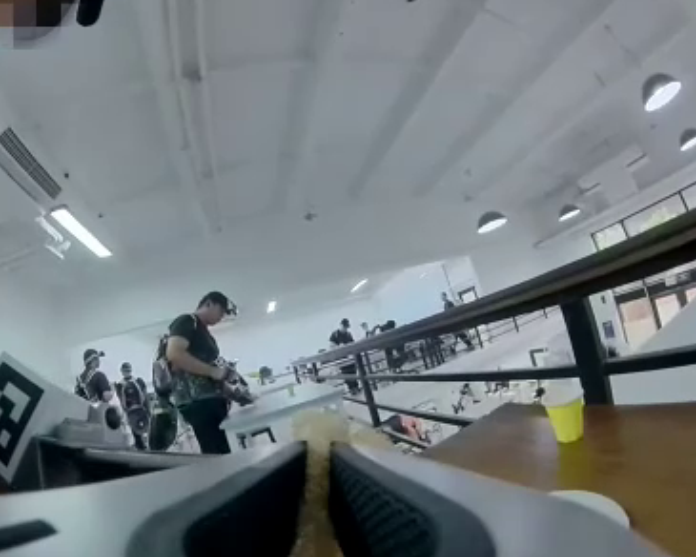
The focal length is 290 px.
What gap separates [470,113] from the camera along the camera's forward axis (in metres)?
3.688

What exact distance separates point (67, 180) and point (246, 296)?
2852 millimetres

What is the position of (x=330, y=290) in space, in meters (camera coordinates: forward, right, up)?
(4.833, -0.288, -0.208)

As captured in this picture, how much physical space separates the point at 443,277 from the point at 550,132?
10.405ft

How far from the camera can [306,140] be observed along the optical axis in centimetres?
337.2

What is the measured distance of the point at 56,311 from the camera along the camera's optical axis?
3107 mm

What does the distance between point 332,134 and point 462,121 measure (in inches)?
74.91

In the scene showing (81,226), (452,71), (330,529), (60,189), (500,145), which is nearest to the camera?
(330,529)

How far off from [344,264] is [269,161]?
6.573 ft

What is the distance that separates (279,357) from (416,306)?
2592 mm

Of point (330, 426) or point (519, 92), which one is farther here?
point (519, 92)

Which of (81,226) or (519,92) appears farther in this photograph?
(519,92)

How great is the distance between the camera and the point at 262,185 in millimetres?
3887

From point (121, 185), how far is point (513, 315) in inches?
151.16

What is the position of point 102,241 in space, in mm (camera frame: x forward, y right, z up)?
(2615, -2811, 488)

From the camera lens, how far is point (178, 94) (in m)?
2.029

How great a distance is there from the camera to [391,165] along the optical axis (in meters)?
4.444

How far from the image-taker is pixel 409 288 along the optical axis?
206.19 inches

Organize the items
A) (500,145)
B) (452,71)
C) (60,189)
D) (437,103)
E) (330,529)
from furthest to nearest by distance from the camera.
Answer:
(500,145)
(437,103)
(452,71)
(60,189)
(330,529)

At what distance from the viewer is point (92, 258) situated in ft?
10.802

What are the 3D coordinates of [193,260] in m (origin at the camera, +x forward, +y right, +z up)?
(4.059, -2.383, 0.312)

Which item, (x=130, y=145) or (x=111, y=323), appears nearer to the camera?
(x=130, y=145)

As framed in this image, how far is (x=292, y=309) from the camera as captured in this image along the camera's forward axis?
4588 millimetres
